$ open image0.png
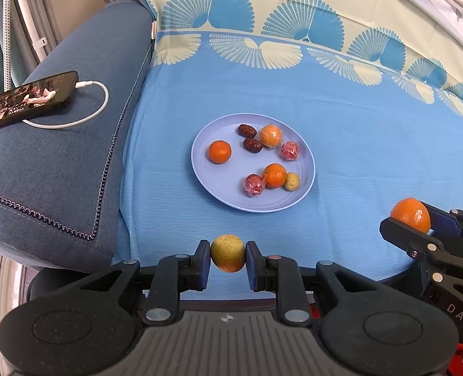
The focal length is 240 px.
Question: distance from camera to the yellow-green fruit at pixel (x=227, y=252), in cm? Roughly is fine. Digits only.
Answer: 13

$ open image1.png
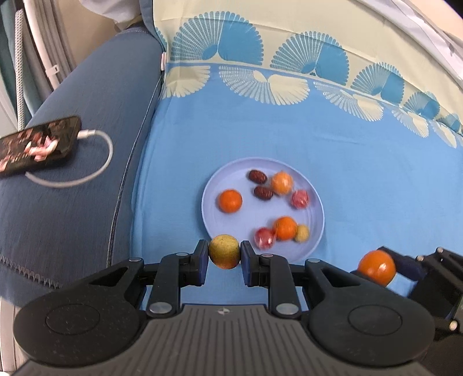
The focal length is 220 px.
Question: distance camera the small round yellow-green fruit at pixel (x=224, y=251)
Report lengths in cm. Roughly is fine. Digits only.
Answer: 13

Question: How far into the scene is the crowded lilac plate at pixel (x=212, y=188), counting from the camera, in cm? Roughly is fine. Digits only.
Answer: 34

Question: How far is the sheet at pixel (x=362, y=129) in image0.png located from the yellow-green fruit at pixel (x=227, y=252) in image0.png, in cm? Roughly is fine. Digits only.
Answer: 47

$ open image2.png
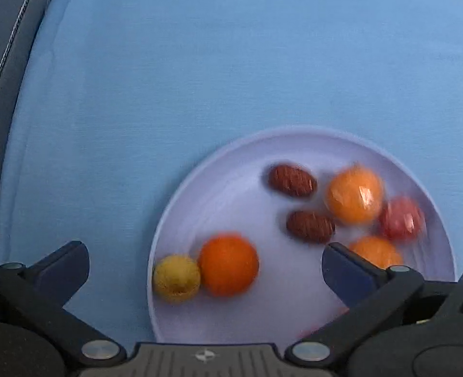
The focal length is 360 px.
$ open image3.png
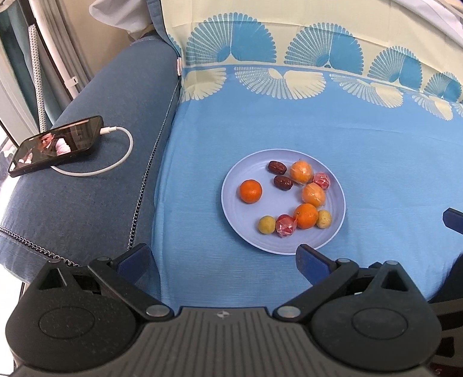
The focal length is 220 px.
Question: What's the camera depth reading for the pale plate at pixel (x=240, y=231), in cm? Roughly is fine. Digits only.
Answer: 31

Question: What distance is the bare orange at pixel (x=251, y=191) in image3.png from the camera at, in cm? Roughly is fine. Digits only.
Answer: 34

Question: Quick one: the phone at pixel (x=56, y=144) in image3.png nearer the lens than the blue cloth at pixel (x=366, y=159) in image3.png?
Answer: yep

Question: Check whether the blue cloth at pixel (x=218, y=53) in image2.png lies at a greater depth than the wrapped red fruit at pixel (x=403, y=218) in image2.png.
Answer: yep

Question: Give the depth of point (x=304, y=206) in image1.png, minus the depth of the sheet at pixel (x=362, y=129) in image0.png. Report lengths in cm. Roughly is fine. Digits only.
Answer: -12

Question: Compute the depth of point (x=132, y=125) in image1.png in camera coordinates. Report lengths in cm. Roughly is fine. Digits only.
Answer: 34

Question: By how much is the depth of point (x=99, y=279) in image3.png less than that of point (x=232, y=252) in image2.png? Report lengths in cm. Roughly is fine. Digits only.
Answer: 13

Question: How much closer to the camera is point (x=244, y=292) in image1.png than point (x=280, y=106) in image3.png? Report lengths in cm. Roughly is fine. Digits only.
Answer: 24

